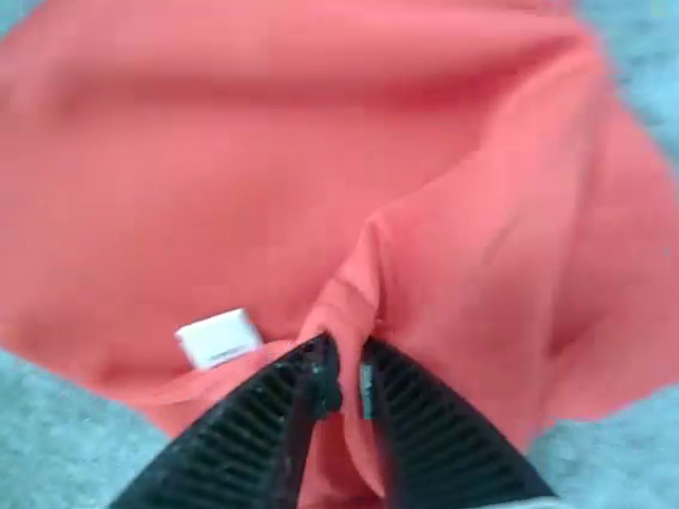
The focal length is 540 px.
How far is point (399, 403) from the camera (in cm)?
11.0
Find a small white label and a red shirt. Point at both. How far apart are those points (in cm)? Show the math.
Small white label: pixel (218, 339), depth ≈ 15.7 cm
Red shirt: pixel (455, 226), depth ≈ 14.8 cm
Offset across the image ≈ 7.4 cm
Depth offset = 15.7 - 14.8 = 0.9 cm
Distance = sqrt(offset across the image^2 + depth offset^2) = sqrt(7.4^2 + 0.9^2) = 7.5 cm
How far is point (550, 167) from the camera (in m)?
0.14
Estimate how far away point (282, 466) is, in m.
0.09
